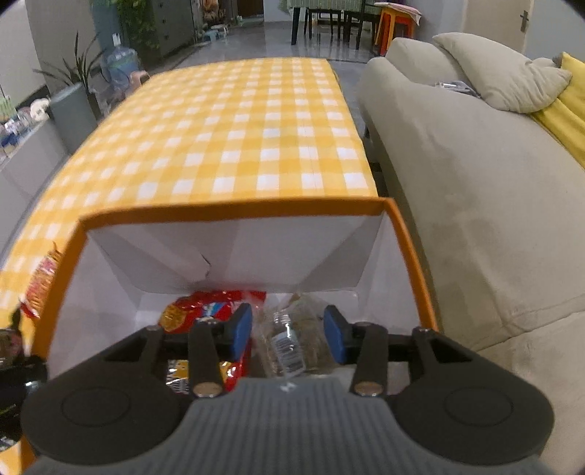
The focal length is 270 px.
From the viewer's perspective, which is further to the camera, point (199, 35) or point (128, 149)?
point (199, 35)

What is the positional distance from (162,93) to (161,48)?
2.50 meters

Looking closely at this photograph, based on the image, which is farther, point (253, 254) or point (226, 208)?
point (253, 254)

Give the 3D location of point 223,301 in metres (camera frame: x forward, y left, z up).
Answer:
(0.220, 0.055, -0.047)

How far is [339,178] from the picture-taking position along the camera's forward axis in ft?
1.13

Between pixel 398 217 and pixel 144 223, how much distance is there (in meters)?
0.16

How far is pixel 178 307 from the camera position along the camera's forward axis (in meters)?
0.21

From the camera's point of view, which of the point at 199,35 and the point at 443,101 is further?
the point at 199,35

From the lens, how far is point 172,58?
2430 mm

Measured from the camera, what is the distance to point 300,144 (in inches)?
15.55

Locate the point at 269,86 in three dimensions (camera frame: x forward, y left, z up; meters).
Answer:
(0.555, 0.046, 0.365)

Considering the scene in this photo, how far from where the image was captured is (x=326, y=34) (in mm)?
2954

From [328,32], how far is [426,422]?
4.33 m

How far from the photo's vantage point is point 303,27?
276.2 centimetres

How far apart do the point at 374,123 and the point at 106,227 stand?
83.5cm

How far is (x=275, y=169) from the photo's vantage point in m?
0.36

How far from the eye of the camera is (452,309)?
0.38 meters

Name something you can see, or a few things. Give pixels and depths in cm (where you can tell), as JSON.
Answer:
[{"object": "clear packet", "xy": [290, 339]}, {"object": "red bag", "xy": [205, 311], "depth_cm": 21.1}, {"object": "orange box", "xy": [234, 212], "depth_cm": 16.2}]
